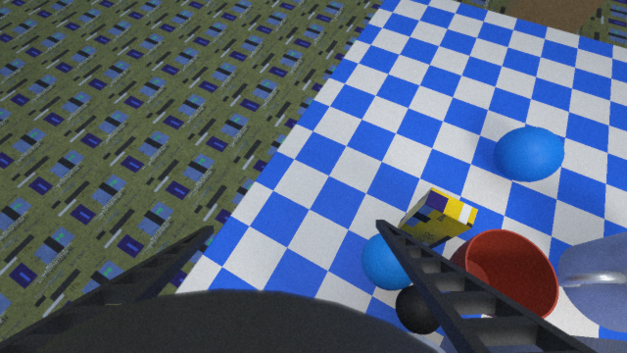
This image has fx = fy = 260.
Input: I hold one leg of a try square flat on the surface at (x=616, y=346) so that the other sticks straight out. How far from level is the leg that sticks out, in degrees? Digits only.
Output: 0
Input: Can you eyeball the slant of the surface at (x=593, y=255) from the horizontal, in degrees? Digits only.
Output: 89
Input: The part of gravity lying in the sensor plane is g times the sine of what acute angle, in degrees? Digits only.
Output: 27
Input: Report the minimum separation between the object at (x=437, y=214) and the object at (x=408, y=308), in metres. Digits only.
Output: 0.043
